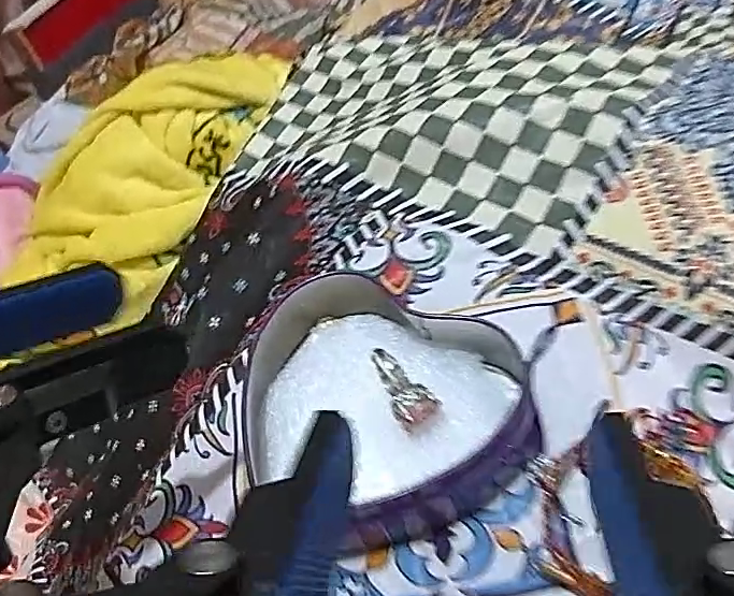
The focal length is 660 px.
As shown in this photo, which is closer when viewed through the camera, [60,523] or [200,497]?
[200,497]

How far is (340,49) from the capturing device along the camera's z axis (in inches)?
16.71

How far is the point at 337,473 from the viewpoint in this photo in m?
0.112

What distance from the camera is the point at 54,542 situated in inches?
12.02

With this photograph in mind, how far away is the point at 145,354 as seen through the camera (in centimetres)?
15.5

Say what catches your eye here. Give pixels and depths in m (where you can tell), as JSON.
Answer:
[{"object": "heart-shaped box", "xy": [270, 350], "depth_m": 0.241}, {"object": "small silver ring", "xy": [405, 391]}]

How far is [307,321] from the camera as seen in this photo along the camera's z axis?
9.89 inches

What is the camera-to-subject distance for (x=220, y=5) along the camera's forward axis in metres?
0.861

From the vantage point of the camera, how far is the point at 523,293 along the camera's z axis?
0.859 ft

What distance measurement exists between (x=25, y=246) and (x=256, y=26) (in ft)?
1.479

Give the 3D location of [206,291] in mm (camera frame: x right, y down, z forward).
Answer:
(-80, -3, 326)

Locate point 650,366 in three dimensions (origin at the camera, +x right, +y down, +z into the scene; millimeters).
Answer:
(104, 26, 230)

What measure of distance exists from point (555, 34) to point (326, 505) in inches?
18.07

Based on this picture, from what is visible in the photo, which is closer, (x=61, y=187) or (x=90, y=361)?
(x=90, y=361)

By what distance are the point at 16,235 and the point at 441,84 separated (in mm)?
488

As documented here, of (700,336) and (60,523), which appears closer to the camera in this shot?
(700,336)

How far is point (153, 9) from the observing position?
1054 millimetres

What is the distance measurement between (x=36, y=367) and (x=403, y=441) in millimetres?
118
